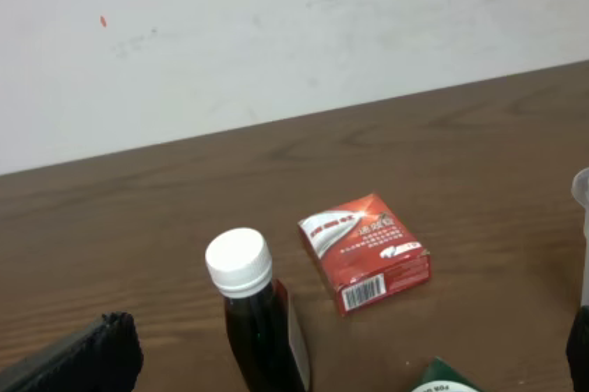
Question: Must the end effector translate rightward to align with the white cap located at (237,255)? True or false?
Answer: False

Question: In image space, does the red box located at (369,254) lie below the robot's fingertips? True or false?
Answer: False.

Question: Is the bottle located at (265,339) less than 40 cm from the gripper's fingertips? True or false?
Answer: True

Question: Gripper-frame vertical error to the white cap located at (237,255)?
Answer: It's 0.061 m down in the gripper's frame.

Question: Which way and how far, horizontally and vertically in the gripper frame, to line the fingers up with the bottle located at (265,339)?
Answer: The sideways and vertical offset from the gripper's axis to the bottle located at (265,339) is 0.039 m left and 0.106 m down.

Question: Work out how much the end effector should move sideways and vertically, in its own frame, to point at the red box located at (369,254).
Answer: It's 0.019 m right and 0.119 m down in the gripper's frame.

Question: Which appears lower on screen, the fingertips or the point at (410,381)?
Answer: In the camera image, the point at (410,381) appears lower than the fingertips.

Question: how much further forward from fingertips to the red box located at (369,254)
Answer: Roughly 0.189 m ahead of the tips.

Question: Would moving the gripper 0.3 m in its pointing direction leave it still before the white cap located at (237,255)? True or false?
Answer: False

